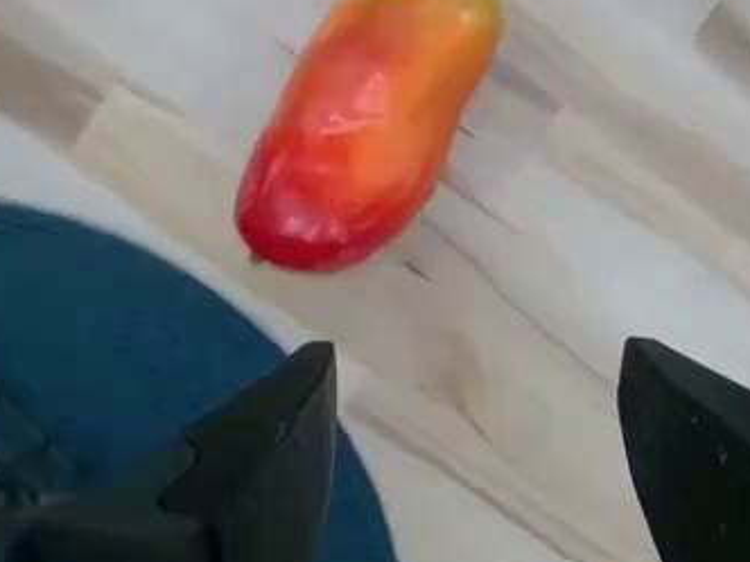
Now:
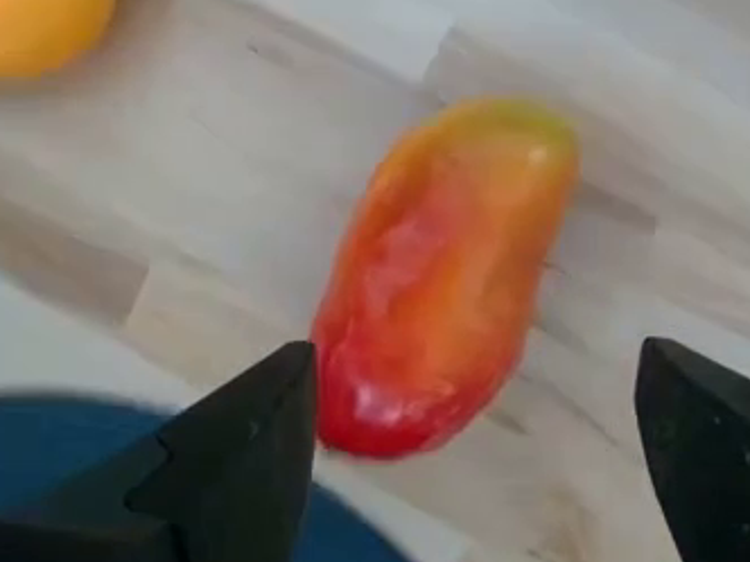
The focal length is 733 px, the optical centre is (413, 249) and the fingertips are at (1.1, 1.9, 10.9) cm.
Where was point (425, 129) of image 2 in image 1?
out of view
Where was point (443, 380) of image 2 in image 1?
[362, 203]
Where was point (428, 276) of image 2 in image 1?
[359, 109]
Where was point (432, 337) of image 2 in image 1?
[357, 162]
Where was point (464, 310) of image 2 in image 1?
[387, 140]
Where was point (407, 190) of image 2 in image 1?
[353, 33]
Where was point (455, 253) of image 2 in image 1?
[386, 92]
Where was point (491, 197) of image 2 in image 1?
[424, 45]
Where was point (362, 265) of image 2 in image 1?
[303, 96]
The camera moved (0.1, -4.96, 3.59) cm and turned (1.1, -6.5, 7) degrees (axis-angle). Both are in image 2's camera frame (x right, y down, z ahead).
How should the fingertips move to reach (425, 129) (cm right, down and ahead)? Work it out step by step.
Same point in image 1: out of view, so can't triangulate
Depth by eye ≈ 21.3 cm
Right of the camera = (x - centre x) × depth / focal length = (425 - 413) × 21.3 / 733 = 0.3 cm
Down from the camera = (y - centre y) × depth / focal length = (129 - 249) × 21.3 / 733 = -3.5 cm
From the fingertips = (right, down, depth) - fingertips = (0.3, -3.5, 21.3) - (1.1, 1.9, 10.9) = (-0.8, -5.4, 10.4) cm
Between the fingers? no
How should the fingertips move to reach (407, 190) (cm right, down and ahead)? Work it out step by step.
Same point in image 1: (353, 33)
Lens distortion: small
With the camera's turn undone = (353, 33) rotated by (-1.1, 6.5, -7) degrees = (411, 53)
Disparity in y = 53 - 190 = -137 px
Pixels from centre = 53 - 249 = -196 px
Depth = (focal length × move down - pixels from centre × move ahead) / disparity = (733 × (-4.96) - (-196) × 3.59) / (-137) = (-3635.68 - (-703.64)) / (-137) = -2932.04 / (-137) = 21.4 cm
Right of the camera = (x - centre x) × depth / focal length = (407 - 413) × 21.4 / 733 = -0.2 cm
Down from the camera = (y - centre y) × depth / focal length = (190 - 249) × 21.4 / 733 = -1.7 cm
From the fingertips = (right, down, depth) - fingertips = (-0.2, -1.7, 21.4) - (1.1, 1.9, 10.9) = (-1.3, -3.6, 10.5) cm
Between the fingers? no
